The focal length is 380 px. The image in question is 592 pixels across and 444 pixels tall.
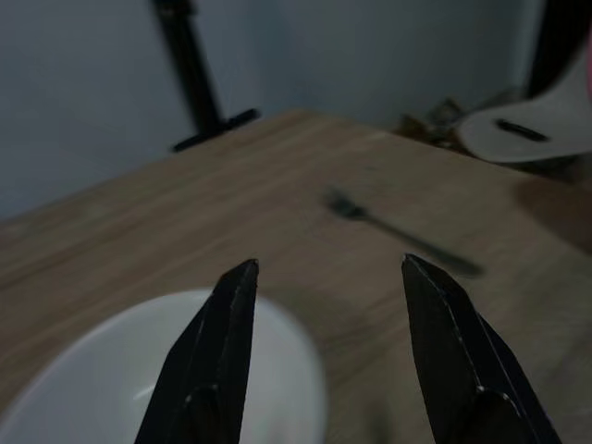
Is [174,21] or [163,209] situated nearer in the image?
[163,209]

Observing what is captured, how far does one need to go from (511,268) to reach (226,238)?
0.255 meters

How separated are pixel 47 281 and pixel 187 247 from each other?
0.456 ft

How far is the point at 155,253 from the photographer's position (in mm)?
377

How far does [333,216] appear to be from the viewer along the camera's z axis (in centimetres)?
37.8

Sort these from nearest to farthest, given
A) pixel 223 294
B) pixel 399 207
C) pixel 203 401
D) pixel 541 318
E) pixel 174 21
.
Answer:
pixel 203 401, pixel 223 294, pixel 541 318, pixel 399 207, pixel 174 21

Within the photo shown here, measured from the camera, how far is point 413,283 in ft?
0.337

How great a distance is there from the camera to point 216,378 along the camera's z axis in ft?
0.215

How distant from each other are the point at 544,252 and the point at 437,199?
0.354 ft

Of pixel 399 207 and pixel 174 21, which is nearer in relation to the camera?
pixel 399 207

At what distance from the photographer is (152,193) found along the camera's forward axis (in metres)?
0.478

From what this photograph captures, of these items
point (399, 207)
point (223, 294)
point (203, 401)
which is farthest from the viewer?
point (399, 207)

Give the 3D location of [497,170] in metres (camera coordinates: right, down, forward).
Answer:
(0.211, -0.051, 0.393)

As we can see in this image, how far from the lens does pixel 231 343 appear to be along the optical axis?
7.5 centimetres

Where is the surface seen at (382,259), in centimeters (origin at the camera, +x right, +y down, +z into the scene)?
(7.2, 3.4, 31.8)

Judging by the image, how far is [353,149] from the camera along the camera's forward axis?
0.498 m

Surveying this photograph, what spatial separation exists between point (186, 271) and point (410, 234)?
0.208m

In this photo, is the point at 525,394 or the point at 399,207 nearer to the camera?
the point at 525,394

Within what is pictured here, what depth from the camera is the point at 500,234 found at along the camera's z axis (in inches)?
12.47

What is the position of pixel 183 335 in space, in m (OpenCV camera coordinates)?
(-0.024, 0.024, 0.078)

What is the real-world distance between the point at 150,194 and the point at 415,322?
442 millimetres

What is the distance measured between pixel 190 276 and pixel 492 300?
0.818 ft

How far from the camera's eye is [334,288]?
300mm
